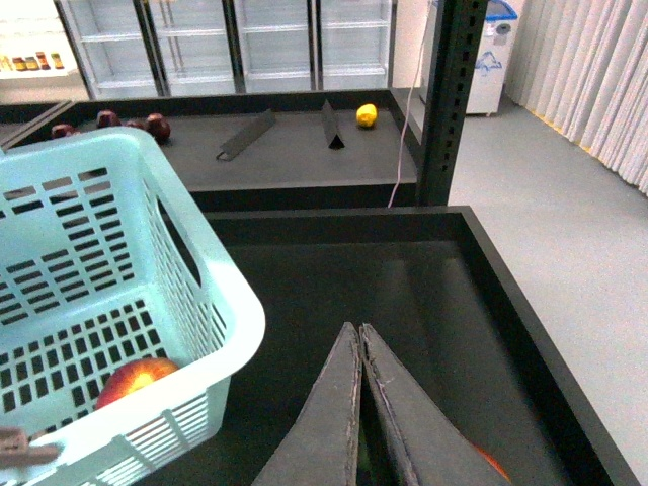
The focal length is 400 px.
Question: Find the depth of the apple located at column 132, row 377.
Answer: Around 33.5 centimeters

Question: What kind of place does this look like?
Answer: A shop or mock grocery store

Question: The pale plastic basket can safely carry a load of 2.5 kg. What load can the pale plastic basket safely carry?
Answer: 2.5 kg

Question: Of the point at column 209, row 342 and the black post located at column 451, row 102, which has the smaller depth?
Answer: The point at column 209, row 342

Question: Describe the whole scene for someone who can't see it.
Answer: A gripper points down over a dark, raised-edge display surface, with a pale plastic basket holding a piece of fruit on the left. Further back, a few dark red fruits and a yellow one sit on another display section. Behind that are mostly empty glass-fronted shelves, a white freezer and a pale floor.

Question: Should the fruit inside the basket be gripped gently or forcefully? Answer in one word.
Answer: Gently

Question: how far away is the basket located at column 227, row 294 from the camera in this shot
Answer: Around 25.7 centimeters

